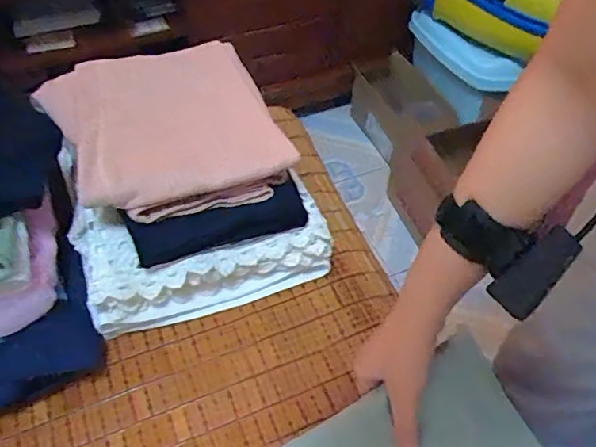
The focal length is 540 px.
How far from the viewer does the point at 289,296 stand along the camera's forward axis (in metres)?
0.574

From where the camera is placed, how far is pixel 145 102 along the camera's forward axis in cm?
55.4

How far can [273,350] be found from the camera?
1.752 feet

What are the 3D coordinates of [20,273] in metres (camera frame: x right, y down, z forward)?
(-0.221, 0.040, 0.431)

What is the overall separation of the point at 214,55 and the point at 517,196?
15.13 inches

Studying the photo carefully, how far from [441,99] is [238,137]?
0.955m

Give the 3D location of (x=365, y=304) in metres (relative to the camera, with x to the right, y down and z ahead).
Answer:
(0.071, 0.085, 0.567)

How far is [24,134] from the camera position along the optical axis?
48.0 centimetres

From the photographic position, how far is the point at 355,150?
148.5 cm

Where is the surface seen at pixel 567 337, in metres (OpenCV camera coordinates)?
(0.257, 0.108, 0.517)

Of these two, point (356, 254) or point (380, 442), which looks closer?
point (380, 442)

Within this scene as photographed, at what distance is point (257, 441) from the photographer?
476mm

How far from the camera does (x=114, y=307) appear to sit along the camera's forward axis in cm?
49.9

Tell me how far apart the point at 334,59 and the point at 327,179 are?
858 mm

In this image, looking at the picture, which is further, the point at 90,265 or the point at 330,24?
the point at 330,24

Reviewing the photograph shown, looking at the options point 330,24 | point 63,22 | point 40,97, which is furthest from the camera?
point 330,24

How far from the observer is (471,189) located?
0.390 metres

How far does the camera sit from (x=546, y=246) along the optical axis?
15.33 inches

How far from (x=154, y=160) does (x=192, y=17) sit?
827 mm

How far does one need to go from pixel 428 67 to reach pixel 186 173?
3.332 ft

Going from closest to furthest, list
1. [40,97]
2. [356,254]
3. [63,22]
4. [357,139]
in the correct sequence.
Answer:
[40,97] → [356,254] → [63,22] → [357,139]

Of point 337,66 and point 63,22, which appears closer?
point 63,22

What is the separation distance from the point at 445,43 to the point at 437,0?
4.07 inches
